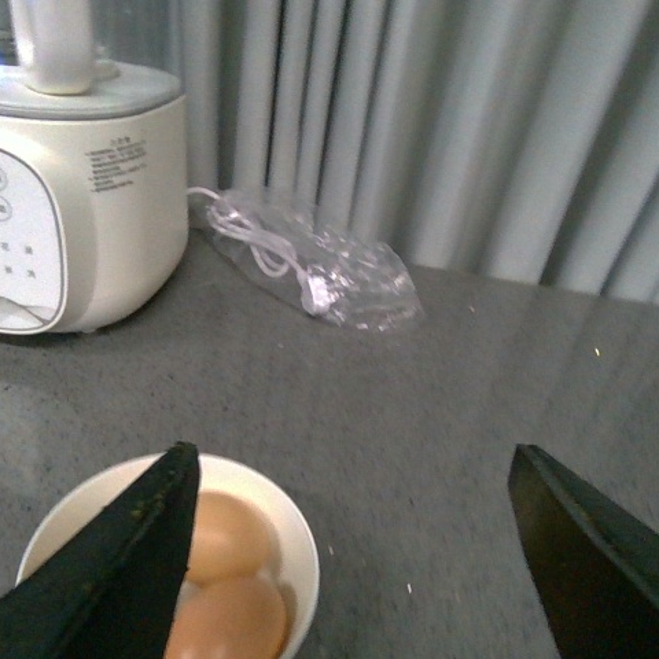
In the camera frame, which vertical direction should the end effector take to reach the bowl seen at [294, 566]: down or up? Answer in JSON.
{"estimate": "down"}
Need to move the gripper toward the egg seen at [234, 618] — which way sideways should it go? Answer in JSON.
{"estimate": "left"}
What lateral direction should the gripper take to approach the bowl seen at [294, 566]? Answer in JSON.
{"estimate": "left"}
